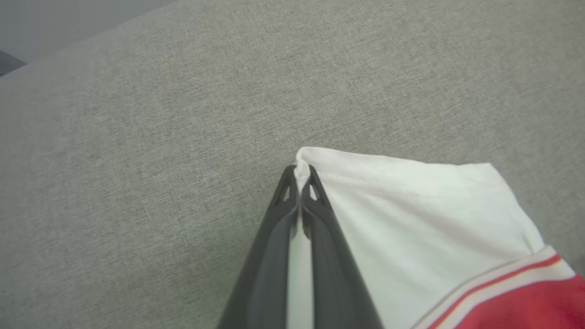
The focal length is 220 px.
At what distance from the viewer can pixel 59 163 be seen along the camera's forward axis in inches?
5.39

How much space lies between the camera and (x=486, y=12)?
156mm

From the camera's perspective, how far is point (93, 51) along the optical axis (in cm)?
16.1

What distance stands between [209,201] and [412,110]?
0.443 ft

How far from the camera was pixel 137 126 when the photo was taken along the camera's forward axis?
0.140m

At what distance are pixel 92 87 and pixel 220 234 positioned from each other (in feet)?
0.451

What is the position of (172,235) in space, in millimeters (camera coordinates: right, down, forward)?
(-67, 45, 125)

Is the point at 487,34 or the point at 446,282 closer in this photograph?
the point at 446,282

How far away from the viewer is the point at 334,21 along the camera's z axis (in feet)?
0.512

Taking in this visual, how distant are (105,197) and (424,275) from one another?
0.610 ft

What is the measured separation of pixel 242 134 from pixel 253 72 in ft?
0.141

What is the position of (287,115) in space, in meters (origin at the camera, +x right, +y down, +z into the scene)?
(-0.002, -0.026, 0.139)

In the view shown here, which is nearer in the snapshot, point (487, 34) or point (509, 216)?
point (509, 216)

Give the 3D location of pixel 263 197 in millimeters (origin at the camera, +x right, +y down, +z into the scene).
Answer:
(-16, 24, 129)

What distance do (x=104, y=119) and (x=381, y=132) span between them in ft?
0.584

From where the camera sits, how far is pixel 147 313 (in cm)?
11.8

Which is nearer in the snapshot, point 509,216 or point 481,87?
point 509,216

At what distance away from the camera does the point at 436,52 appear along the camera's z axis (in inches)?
5.82

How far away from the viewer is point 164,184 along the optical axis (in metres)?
0.131

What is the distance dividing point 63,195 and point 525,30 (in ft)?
1.096

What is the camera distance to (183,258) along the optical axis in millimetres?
123
